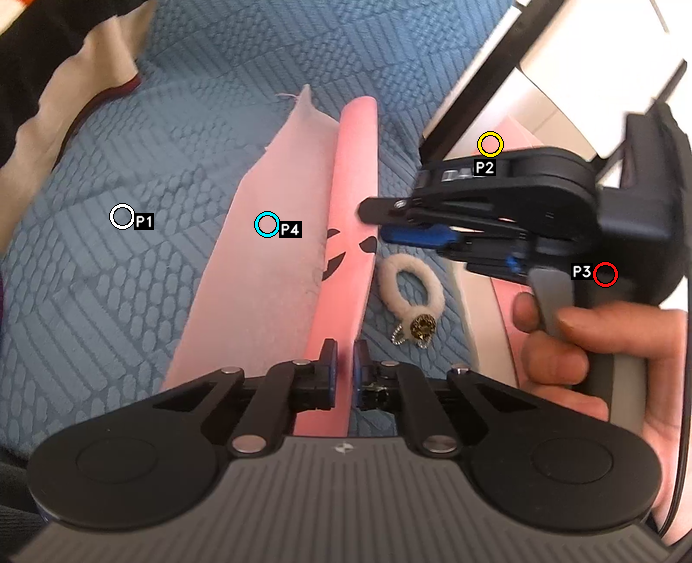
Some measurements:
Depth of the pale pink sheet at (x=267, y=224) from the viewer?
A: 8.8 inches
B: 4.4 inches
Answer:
A
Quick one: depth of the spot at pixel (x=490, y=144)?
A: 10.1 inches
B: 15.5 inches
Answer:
B
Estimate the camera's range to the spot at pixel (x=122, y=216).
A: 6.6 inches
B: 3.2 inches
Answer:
A
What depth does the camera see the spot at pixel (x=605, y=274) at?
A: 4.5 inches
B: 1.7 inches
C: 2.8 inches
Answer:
A
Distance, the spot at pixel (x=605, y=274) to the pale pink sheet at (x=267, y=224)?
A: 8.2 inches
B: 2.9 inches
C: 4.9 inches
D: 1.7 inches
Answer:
A
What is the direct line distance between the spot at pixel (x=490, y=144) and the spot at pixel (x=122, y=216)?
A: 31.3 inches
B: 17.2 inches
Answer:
B
